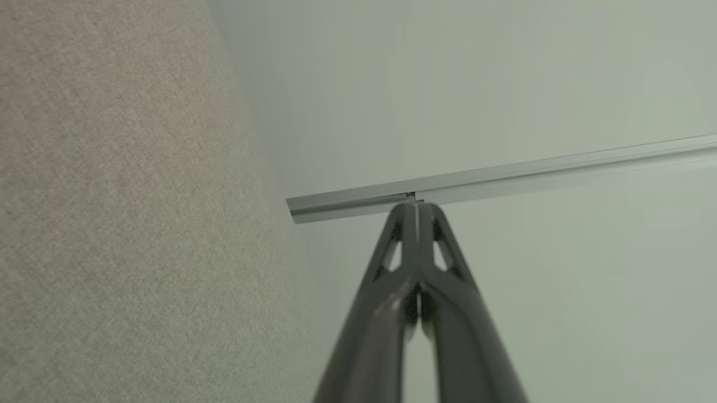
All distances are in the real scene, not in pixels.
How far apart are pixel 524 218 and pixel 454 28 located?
39.9 cm

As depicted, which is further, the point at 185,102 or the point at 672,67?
the point at 672,67

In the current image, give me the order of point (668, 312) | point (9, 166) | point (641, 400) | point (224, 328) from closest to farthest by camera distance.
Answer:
point (9, 166) → point (224, 328) → point (668, 312) → point (641, 400)

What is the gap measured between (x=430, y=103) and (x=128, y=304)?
575 millimetres

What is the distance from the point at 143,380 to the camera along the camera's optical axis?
226 millimetres

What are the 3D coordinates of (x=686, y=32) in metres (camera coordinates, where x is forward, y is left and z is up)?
(0.590, -0.529, 0.276)

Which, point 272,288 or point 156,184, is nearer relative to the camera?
point 156,184

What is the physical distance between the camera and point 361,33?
2.127ft

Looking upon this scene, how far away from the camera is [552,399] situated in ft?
3.605

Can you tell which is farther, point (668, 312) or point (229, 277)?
point (668, 312)

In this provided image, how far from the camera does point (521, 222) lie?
2.679 feet

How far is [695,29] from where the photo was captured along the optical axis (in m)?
0.585

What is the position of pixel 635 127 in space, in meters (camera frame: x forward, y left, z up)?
(0.687, -0.499, 0.134)

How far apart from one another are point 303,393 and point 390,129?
456 millimetres

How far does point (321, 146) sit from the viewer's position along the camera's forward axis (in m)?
0.762

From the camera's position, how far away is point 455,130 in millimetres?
725

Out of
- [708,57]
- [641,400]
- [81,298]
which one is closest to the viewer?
[81,298]

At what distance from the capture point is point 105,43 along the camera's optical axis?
9.42 inches

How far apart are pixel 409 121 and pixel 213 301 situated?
1.669 ft

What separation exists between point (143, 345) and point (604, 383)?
47.07 inches

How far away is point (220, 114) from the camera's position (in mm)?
361

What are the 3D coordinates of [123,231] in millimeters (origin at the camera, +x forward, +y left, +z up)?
(230, 116, -14)

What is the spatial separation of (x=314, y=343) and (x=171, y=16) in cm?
33.9
